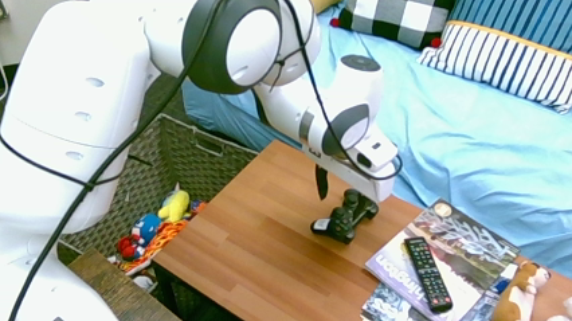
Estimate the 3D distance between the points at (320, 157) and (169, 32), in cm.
61.1
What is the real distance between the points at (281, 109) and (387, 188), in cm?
25.2
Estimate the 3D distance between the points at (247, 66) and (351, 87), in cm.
40.3
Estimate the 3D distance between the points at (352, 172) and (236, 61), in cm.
57.0
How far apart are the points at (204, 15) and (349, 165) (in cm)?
59.1
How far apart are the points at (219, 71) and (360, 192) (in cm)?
60.6
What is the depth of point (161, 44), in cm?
47.4
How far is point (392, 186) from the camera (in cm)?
96.0
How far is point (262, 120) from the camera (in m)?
0.895
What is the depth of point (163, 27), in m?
0.466
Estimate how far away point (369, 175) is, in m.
0.953
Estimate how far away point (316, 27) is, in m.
0.623
